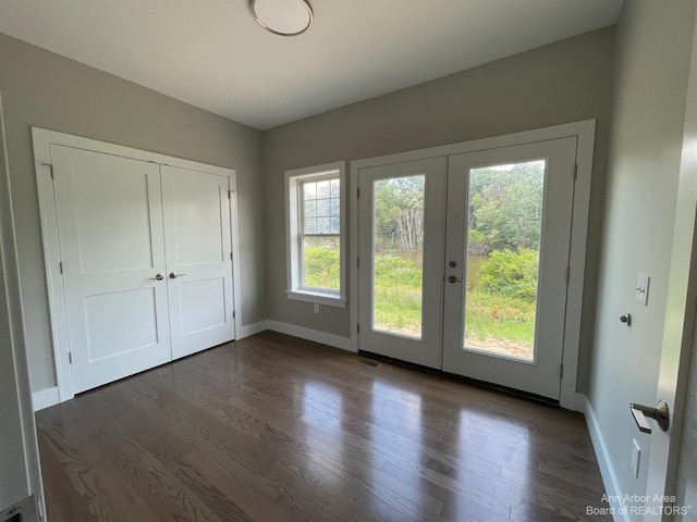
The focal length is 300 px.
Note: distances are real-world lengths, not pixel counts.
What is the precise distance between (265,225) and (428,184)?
2216 mm

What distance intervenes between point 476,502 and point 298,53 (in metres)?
3.01

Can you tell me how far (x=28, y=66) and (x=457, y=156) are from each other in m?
3.22

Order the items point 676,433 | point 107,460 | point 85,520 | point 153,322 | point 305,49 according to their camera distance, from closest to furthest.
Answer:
point 676,433
point 85,520
point 107,460
point 305,49
point 153,322

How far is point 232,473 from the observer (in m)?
1.64

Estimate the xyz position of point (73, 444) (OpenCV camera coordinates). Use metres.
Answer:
(-1.72, 1.15, 1.87)

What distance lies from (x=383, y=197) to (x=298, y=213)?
1.25 metres

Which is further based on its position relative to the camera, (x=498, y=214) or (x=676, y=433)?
(x=498, y=214)

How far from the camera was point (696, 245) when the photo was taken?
0.60 m

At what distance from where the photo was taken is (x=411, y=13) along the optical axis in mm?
1847

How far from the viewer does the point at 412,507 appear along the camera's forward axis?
1.44 meters

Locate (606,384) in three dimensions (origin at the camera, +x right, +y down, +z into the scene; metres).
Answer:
(1.48, 0.71, 1.71)

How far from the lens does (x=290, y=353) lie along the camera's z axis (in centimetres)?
323

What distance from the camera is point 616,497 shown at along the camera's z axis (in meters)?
1.40

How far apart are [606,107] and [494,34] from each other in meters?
0.88

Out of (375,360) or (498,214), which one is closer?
(498,214)

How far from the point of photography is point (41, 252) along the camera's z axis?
2.21m

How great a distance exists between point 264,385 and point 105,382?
138 cm

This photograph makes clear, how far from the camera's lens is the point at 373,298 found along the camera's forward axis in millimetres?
3102

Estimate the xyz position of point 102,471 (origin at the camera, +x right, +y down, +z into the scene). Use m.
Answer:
(-1.36, 1.17, 1.66)

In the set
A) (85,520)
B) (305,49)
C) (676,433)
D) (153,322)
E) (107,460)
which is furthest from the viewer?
(153,322)

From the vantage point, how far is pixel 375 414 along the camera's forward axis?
216 cm

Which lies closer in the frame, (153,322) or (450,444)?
(450,444)
